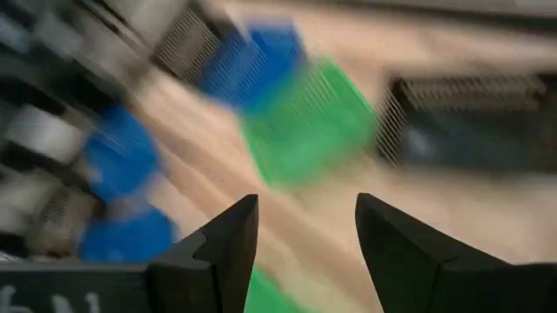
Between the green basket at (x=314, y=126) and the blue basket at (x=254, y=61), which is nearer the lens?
green basket
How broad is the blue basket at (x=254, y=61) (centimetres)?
15.4
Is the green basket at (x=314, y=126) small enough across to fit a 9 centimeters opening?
No
